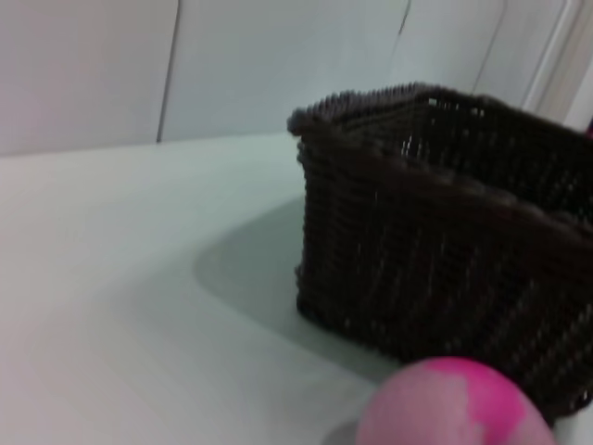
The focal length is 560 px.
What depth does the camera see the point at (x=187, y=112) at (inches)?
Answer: About 19.0 inches.
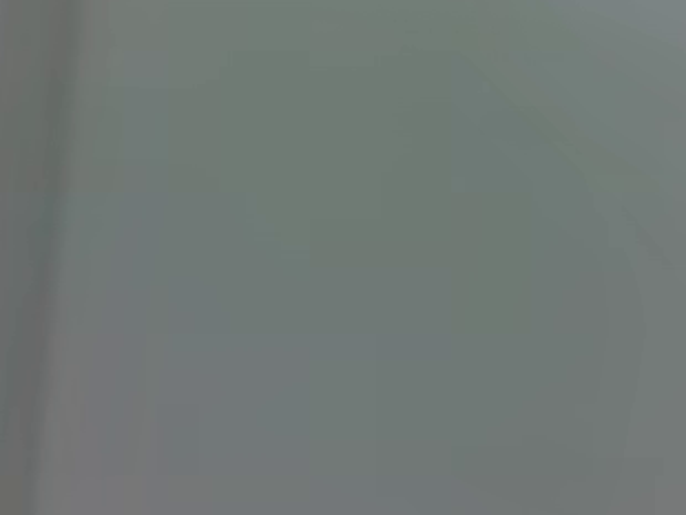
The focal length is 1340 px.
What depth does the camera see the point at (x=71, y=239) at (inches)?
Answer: About 9.9 inches.
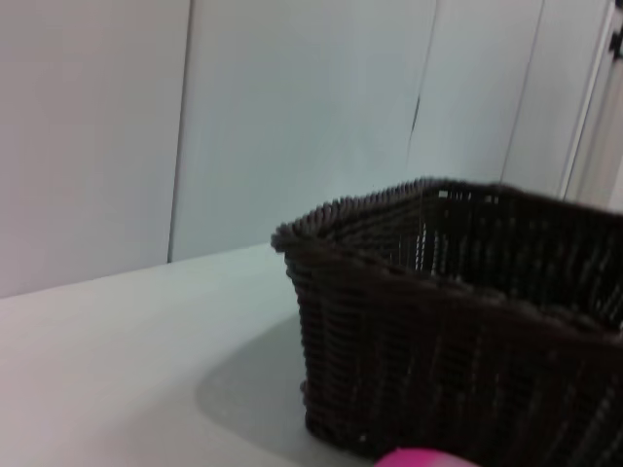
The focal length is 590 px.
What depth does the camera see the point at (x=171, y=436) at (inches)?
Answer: About 10.6 inches.
